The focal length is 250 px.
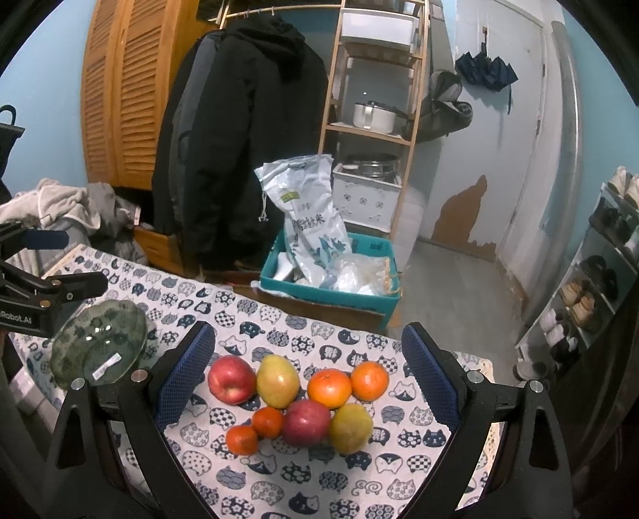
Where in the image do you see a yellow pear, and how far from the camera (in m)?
(277, 381), 0.312 m

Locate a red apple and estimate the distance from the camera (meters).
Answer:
(231,380), 0.300 meters

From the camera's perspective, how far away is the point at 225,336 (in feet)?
1.358

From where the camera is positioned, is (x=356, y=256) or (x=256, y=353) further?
(x=356, y=256)

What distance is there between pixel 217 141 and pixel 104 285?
55.6 cm

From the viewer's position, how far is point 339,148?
3.246 feet

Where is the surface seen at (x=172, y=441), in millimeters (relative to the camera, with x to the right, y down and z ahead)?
(-195, 262, 238)

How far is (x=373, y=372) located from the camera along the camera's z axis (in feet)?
1.111

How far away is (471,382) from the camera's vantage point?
0.065 metres

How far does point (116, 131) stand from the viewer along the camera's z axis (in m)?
0.703

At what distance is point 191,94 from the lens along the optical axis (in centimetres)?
53.5

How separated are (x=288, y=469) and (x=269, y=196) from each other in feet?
1.851

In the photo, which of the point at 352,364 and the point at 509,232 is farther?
the point at 509,232

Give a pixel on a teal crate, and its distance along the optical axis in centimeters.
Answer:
[331,294], 57.9 centimeters

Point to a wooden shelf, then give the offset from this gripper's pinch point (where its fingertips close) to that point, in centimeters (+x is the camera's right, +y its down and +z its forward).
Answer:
(370, 133), offset (19.2, -42.9, 56.2)

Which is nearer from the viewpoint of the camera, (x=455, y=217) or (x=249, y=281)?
(x=249, y=281)

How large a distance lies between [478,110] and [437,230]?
2.912 feet

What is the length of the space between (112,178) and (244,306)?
99.9 cm

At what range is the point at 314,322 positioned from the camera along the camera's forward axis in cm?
45.2

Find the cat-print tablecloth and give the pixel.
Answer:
(279,479)

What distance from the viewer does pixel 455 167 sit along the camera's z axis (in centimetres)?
128.7

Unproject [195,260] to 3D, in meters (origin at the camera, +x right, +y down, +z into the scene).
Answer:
(-0.513, 0.009, 1.031)
